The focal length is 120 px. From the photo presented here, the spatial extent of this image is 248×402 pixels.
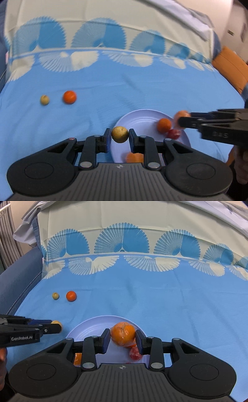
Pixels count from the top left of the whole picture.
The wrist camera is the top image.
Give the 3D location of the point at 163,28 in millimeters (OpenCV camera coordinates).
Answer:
(265, -465, 572)

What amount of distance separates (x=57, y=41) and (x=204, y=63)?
130.1 cm

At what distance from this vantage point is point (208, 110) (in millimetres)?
389

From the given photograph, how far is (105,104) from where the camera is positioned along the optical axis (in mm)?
317

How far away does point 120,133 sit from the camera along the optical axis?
13.7 cm

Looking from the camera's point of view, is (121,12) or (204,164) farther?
(121,12)

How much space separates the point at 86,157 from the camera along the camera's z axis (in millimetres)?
67

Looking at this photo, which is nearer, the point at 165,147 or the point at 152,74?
the point at 165,147

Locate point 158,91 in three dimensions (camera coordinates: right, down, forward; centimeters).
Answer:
(13.6, -4.2, 40.0)

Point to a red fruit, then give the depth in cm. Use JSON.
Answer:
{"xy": [174, 133], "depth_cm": 25.3}

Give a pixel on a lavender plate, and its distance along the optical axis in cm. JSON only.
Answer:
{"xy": [139, 115], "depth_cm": 28.8}

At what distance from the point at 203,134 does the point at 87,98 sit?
0.29 meters

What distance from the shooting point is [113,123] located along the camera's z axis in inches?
10.91

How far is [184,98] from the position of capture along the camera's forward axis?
0.41m

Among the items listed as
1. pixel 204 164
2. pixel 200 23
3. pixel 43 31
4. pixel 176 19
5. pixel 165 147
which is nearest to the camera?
pixel 204 164

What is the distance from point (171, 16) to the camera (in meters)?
0.53

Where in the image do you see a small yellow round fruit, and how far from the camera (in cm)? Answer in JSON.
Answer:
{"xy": [120, 134], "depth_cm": 13.7}

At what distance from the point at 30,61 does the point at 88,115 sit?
39.4 centimetres

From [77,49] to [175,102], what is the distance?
474 millimetres

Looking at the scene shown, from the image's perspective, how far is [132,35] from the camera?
536 millimetres
